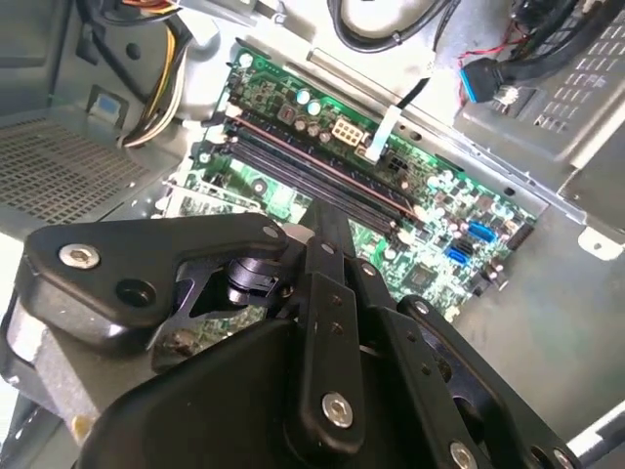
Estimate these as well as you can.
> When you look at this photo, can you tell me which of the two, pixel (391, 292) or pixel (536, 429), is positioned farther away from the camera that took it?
pixel (391, 292)
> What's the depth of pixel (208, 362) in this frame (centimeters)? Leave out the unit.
6.9
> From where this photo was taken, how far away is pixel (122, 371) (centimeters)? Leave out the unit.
6.4
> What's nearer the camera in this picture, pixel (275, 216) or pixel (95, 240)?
pixel (95, 240)
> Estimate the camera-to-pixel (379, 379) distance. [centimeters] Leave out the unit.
8.3
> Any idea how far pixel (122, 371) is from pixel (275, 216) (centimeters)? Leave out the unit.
23.4
